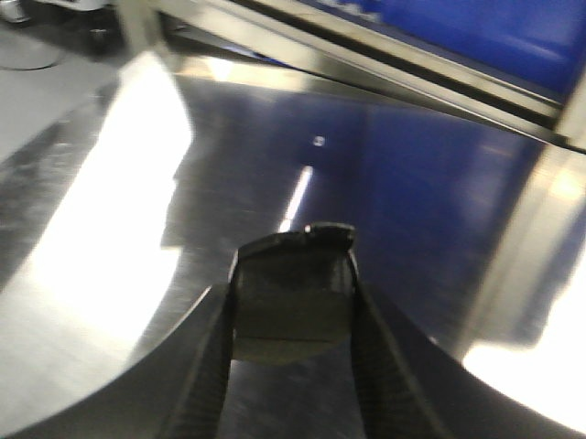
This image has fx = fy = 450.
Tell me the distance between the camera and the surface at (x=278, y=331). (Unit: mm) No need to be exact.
~119 millimetres
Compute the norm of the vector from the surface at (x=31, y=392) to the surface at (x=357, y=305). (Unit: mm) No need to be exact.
~259 millimetres
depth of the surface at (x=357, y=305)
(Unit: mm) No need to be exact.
~120 millimetres
